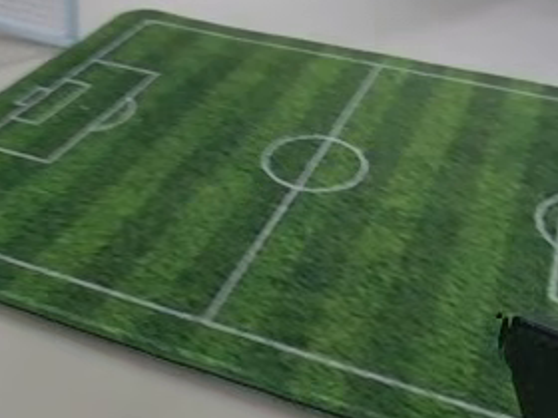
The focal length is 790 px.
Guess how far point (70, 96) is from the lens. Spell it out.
Two hundred eighty-nine millimetres
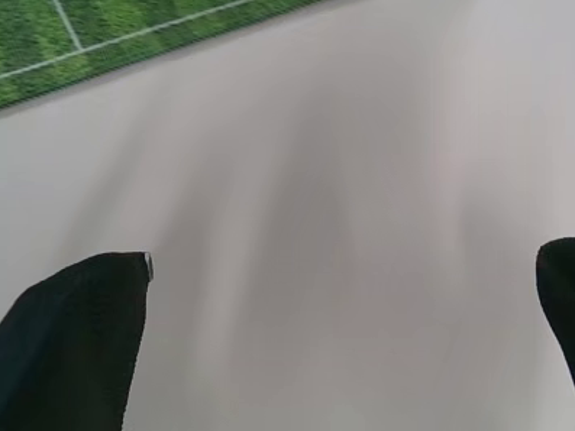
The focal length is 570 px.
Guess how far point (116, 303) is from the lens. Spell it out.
Eighty-eight millimetres
